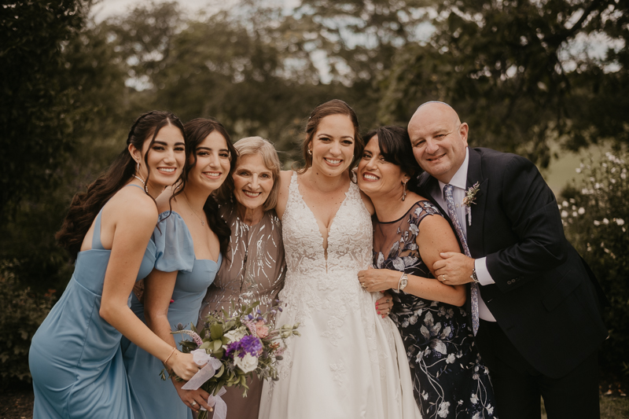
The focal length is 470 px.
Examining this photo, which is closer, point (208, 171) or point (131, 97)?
point (208, 171)

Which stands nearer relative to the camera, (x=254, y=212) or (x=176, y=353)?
(x=176, y=353)

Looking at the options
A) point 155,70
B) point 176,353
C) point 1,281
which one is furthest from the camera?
point 155,70

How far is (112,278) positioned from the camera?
2320 millimetres

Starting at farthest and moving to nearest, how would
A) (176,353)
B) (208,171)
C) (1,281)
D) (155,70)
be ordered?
1. (155,70)
2. (1,281)
3. (208,171)
4. (176,353)

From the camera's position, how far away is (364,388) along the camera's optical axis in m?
3.06

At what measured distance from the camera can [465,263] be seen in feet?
10.1

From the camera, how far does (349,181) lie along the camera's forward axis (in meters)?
3.72

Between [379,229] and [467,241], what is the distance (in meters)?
0.65

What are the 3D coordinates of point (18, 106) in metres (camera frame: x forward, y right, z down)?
(4.97, -3.15, -1.10)

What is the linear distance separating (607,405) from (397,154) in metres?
3.63

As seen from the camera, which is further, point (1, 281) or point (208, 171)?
point (1, 281)

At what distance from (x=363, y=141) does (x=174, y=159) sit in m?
1.49

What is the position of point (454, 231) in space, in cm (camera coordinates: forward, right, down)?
(327, 98, 15)

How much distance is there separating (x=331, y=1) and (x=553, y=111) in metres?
11.6

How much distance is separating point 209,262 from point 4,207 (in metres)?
3.80

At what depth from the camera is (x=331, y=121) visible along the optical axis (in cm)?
343

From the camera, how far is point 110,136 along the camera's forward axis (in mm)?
11047

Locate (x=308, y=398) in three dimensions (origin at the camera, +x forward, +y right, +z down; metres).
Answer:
(3.01, -0.04, 1.22)

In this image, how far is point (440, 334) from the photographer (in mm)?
3271

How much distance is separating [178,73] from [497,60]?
1572cm

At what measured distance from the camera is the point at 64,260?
7.48 metres

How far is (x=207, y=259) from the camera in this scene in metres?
2.97
